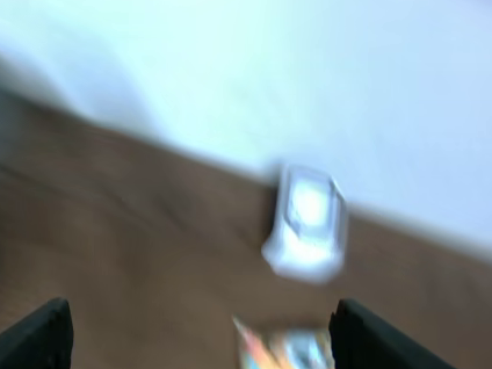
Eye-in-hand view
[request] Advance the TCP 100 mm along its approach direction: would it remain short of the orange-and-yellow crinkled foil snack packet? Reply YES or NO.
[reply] YES
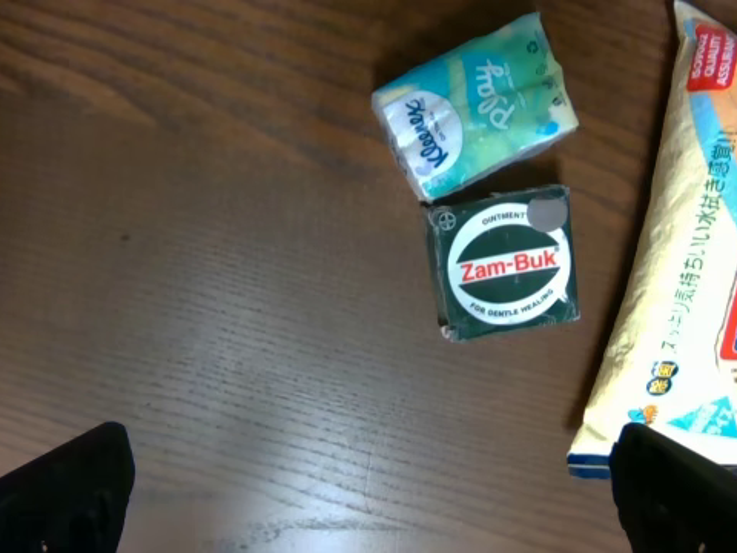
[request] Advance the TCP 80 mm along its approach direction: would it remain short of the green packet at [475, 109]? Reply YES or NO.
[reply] YES
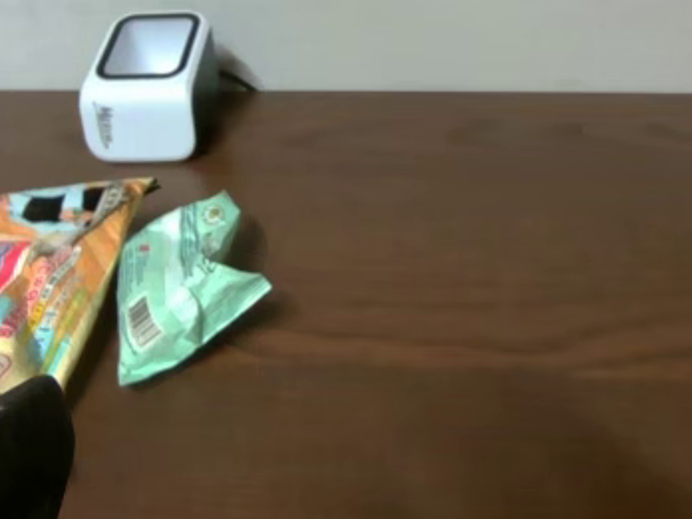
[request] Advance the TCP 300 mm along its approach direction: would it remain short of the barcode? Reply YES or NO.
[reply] NO
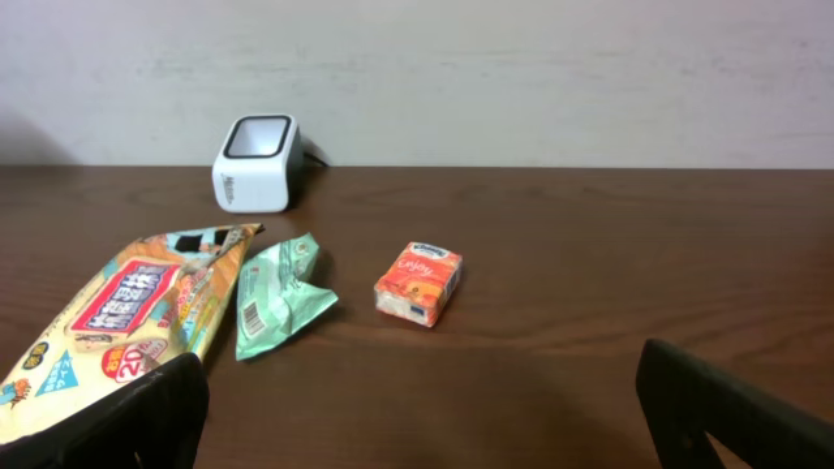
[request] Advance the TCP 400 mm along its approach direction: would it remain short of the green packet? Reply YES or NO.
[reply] NO
